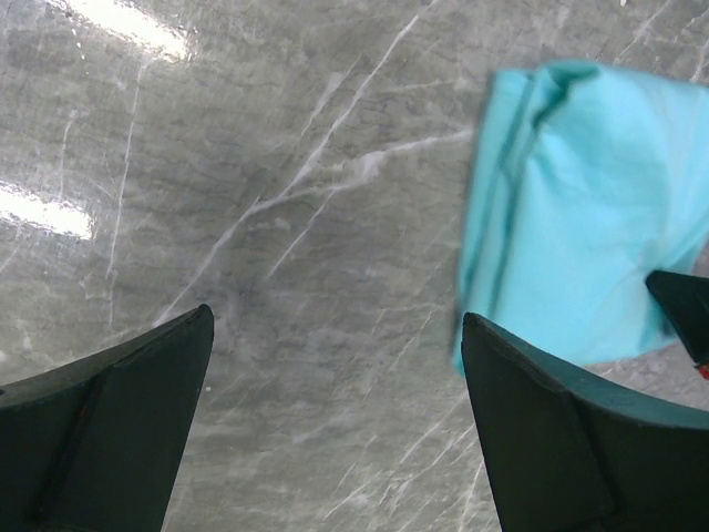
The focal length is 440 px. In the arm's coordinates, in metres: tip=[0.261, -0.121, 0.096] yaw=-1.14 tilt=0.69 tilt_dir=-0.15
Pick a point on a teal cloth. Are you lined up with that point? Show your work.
Teal cloth: pixel (589, 200)
Going straight down, the gripper lands at: (273, 255)
Offset right in the image ≈ 0.181 m
Offset up in the image ≈ 0.025 m
Image right, in the arm's axes = (cos(yaw), sin(yaw)) = (cos(-1.14), sin(-1.14)) = (0.418, -0.909)
Image up, in the arm's axes = (-sin(yaw), cos(yaw)) = (0.909, 0.418)
Move = offset right · image right + offset up · image up = 0.181 · (0.418, -0.909) + 0.025 · (0.909, 0.418) = (0.098, -0.154) m
Target = tip + move = (0.261, -0.121) + (0.098, -0.154) = (0.359, -0.275) m
Distance to move = √(0.098² + (-0.154)²) = 0.183 m
Lined up (within 0.02 m)? 0.183 ≥ 0.02, so no
